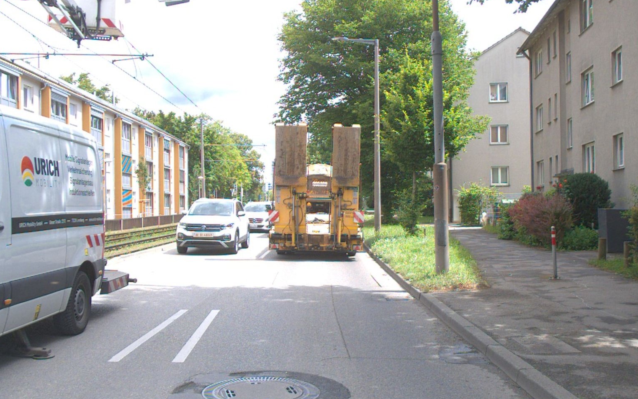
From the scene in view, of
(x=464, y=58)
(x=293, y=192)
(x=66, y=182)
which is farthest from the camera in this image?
(x=464, y=58)

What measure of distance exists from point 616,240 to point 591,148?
28.5ft

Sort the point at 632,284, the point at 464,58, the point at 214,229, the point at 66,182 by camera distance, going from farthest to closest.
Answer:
1. the point at 464,58
2. the point at 214,229
3. the point at 632,284
4. the point at 66,182

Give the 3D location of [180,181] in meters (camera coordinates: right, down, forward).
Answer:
(-15.30, -1.89, 74.73)

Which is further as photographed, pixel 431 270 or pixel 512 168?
pixel 512 168

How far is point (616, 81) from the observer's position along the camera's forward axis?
21896mm

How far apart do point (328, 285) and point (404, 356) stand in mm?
5715

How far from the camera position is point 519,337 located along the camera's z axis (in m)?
7.30

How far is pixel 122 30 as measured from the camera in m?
12.2

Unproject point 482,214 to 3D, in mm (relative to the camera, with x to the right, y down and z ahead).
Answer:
(9283, 808, 38248)

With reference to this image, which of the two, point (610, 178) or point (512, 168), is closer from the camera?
point (610, 178)

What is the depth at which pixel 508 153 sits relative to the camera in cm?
4416

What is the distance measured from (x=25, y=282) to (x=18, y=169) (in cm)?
97

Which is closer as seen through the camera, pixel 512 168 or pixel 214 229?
pixel 214 229

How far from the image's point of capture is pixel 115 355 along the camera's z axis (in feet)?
22.0

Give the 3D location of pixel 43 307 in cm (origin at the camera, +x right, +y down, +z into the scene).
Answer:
(-270, 101, 661)

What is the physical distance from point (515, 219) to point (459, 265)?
12.6m

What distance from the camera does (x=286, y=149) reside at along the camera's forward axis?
17.4 m

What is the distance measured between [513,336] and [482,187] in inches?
1498

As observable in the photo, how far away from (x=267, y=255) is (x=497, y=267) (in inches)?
289

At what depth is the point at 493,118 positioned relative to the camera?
44.3 metres

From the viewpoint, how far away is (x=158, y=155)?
66843mm

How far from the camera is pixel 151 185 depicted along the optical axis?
62.8 metres
